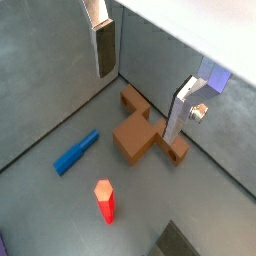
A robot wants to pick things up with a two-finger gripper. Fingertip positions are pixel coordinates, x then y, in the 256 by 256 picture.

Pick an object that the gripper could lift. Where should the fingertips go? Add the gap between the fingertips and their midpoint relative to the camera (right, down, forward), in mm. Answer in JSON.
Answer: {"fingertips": [[89, 208], [121, 194]], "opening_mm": 45, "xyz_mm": [-26, 75, 216]}

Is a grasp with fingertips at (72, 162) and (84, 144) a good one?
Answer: No

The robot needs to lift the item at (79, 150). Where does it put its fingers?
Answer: [[70, 141], [86, 167]]

